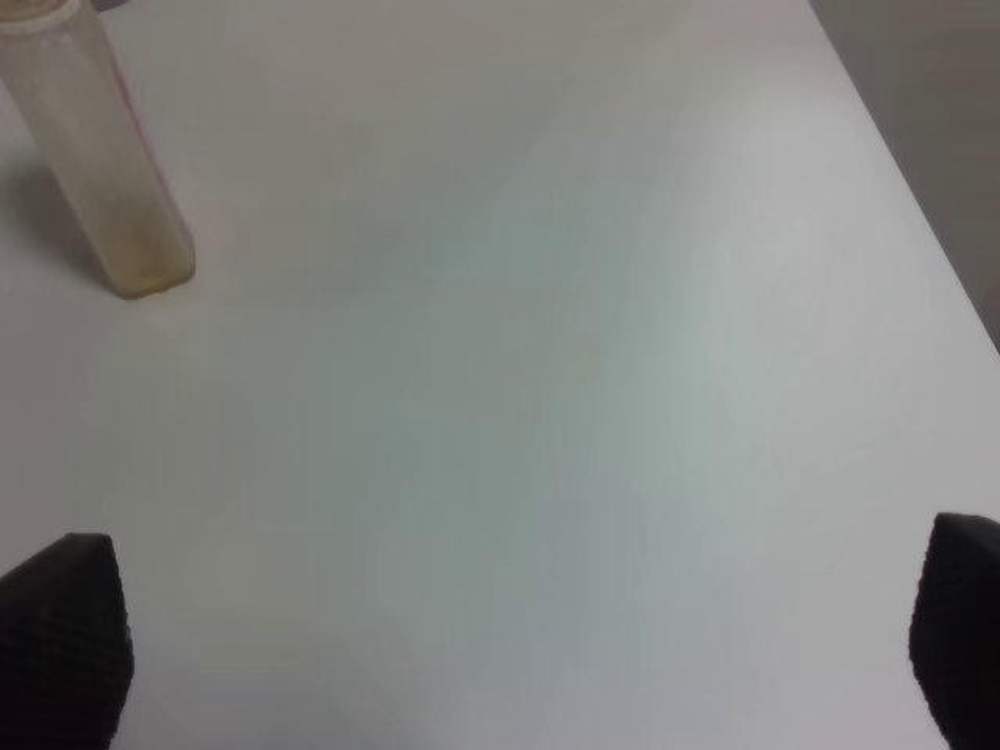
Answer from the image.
Question: The bottle at column 60, row 74 — depth? (Unit: m) Answer in a sentence.
Answer: The camera is 0.362 metres from the bottle at column 60, row 74.

Question: In tool terms, how much left/right and up/down until the tool tip points at the bottle at column 60, row 74? (Unit: m) Answer in a sentence.
Answer: 0.161 metres left and 0.039 metres up should do it.

